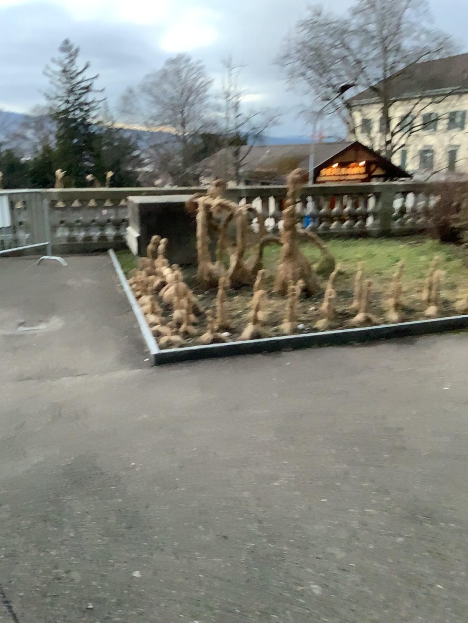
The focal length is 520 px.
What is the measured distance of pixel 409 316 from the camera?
4.76 meters

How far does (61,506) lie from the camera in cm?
225

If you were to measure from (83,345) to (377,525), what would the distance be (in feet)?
9.33

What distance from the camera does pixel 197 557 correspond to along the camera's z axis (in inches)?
77.4

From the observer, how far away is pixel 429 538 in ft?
6.78

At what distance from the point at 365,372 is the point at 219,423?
1.24 m

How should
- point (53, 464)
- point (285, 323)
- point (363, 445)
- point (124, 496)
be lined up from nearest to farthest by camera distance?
point (124, 496)
point (53, 464)
point (363, 445)
point (285, 323)

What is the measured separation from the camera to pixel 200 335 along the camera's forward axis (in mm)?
4277

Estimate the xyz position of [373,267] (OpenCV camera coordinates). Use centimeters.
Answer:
(134, -36, 498)

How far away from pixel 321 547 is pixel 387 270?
336cm

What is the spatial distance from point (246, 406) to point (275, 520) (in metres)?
1.06

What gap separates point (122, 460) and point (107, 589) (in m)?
0.83

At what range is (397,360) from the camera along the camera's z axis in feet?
12.7

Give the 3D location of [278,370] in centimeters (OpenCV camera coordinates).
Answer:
(32, 47, 373)

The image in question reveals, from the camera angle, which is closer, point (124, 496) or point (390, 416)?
point (124, 496)

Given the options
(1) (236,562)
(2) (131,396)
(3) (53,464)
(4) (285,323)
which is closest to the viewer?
(1) (236,562)

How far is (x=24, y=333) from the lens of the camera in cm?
448

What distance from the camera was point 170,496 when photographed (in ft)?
7.62

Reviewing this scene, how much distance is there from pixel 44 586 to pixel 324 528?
1082 millimetres

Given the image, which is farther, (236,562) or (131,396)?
(131,396)

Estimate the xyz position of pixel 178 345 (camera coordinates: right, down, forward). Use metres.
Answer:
(-0.43, 0.32, 4.07)

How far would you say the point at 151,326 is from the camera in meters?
4.48
